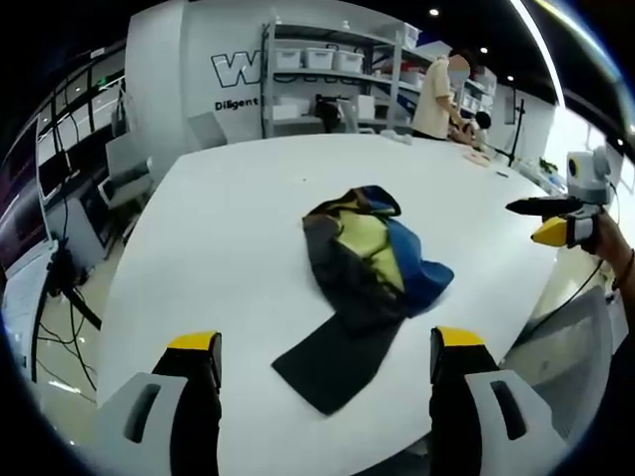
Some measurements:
From the camera's point of view, is the spot at [338, 259] or the spot at [163, 107] farther away?
Answer: The spot at [163, 107]
What depth would a depth sensor at the camera report for the spot at [271, 88]?
Answer: 161.9 cm
How far do you reckon the table located at [228, 219] is from the spot at [313, 241]?
Answer: 20.6 cm
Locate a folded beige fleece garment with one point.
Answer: No folded beige fleece garment visible
Give me the depth of the garment located at [364, 273].
Answer: 27.4 cm
